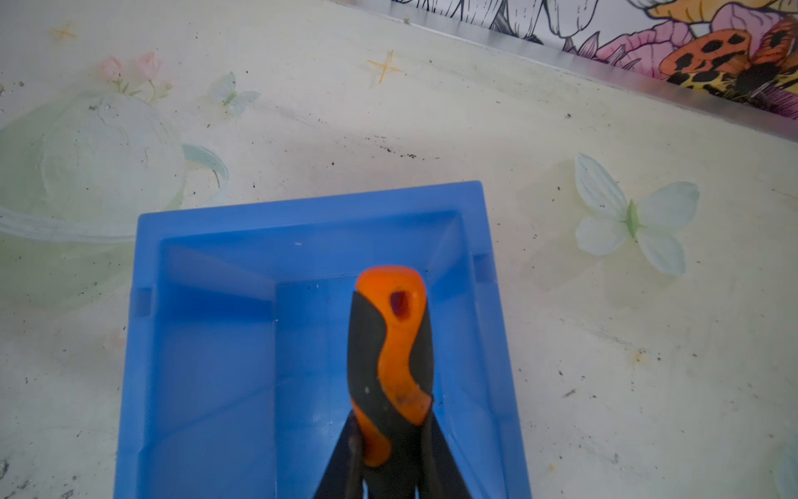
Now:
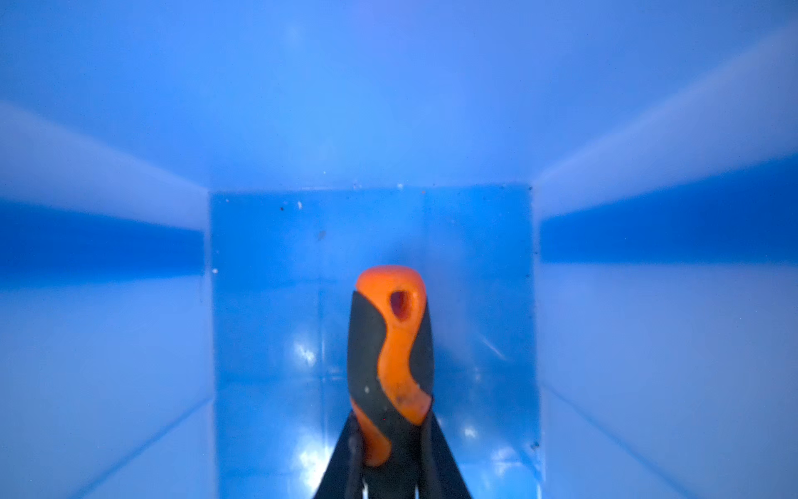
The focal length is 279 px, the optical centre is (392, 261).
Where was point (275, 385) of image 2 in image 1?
[308, 376]
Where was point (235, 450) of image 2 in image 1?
[287, 414]
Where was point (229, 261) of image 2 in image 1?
[286, 314]
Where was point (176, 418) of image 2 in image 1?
[264, 387]
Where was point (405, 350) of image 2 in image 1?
moved
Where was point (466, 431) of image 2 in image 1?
hidden
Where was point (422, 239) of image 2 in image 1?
hidden
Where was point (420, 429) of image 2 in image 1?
on the gripper
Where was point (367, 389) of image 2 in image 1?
moved
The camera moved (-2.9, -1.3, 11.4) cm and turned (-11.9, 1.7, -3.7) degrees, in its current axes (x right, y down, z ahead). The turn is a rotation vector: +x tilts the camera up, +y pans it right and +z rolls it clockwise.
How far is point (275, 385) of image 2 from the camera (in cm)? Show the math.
In image 1: (308, 376)
Lens distortion: small, but non-square pixels can throw off triangulation
Estimated depth ≈ 10.8 cm
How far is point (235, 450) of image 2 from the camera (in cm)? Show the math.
In image 1: (287, 414)
Lens distortion: small, but non-square pixels can throw off triangulation
Estimated depth ≈ 10.9 cm
